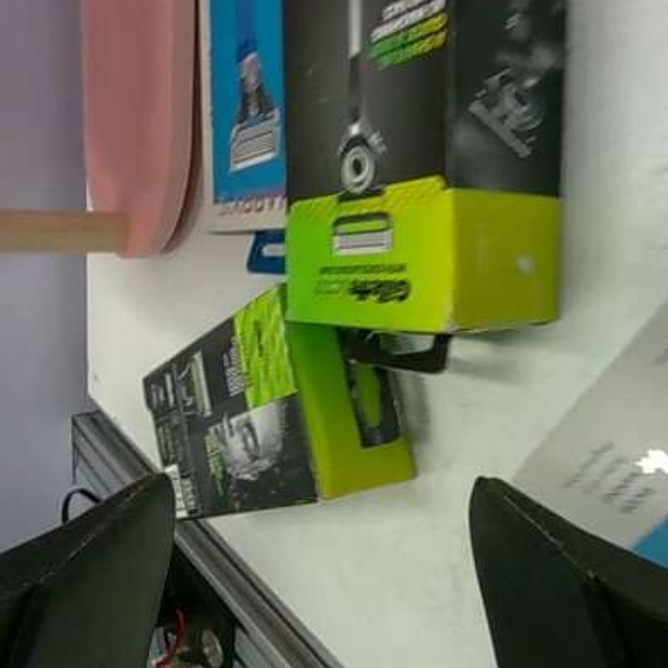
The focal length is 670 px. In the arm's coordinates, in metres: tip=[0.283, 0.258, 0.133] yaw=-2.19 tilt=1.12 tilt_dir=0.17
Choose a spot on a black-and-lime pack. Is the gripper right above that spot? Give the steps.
Black-and-lime pack: at (424, 94)
Going straight down, the gripper lands at: (573, 426)
Offset right in the image ≈ -0.048 m
Offset up in the image ≈ 0.101 m
Image right, in the arm's axes = (cos(yaw), sin(yaw)) = (cos(-2.19), sin(-2.19)) = (-0.580, -0.814)
Image up, in the arm's axes = (-sin(yaw), cos(yaw)) = (0.814, -0.580)
Move = offset right × image right + offset up × image up = -0.048 × (-0.580, -0.814) + 0.101 × (0.814, -0.580) = (0.110, -0.020) m
Target = tip + move = (0.283, 0.258) + (0.110, -0.020) = (0.393, 0.238) m
Length of the move = √(0.110² + (-0.020)²) = 0.112 m
Lined up (within 0.02 m)? 0.112 ≥ 0.02, so no
